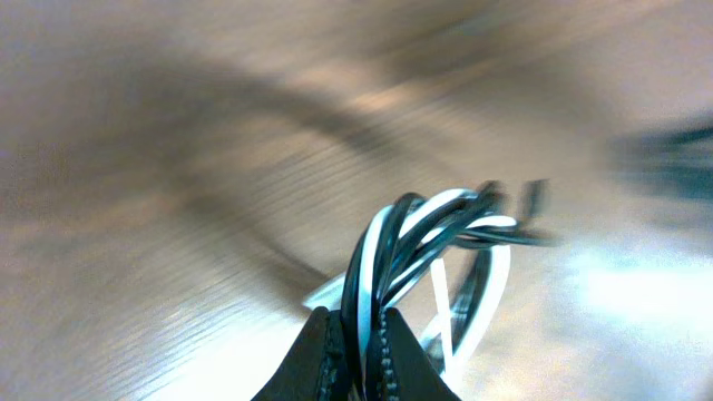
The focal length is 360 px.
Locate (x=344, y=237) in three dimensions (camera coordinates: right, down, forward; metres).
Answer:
(-0.009, 0.023, 0.228)

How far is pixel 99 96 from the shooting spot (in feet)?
0.615

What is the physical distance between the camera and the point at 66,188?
17.7 centimetres

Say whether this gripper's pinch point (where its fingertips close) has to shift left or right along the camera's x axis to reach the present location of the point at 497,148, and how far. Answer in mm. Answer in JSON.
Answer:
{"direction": "right", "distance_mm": 110}

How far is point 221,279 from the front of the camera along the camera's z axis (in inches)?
7.81

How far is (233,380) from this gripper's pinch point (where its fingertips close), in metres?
0.136

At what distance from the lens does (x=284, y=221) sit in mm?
216

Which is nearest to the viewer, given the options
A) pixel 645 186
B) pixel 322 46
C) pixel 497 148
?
pixel 322 46

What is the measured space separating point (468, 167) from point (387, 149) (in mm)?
68

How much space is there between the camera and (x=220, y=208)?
20.3 centimetres

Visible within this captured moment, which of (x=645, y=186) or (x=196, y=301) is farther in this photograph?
(x=645, y=186)

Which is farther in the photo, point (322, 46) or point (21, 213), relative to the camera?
point (322, 46)

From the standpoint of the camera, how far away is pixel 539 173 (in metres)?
0.300

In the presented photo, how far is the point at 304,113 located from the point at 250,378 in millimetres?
158

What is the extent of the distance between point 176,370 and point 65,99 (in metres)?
0.149

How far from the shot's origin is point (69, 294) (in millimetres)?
172

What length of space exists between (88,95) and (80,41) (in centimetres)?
2.9

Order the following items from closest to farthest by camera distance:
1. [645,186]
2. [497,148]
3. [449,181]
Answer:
[449,181]
[497,148]
[645,186]

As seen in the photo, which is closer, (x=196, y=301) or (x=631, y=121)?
(x=196, y=301)

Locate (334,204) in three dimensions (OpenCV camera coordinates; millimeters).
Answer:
(-15, 2, 229)

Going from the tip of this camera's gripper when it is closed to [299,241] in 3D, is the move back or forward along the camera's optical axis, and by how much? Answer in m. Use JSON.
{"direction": "forward", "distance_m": 0.122}

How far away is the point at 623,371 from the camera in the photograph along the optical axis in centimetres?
30.9

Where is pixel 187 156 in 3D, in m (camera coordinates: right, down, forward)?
(-0.095, -0.025, 0.200)

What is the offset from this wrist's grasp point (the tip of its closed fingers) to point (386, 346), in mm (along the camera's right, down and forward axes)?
(6, -4, -22)

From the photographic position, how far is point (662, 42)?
39.5 cm

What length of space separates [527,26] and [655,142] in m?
0.190

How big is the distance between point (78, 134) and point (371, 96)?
0.169 metres
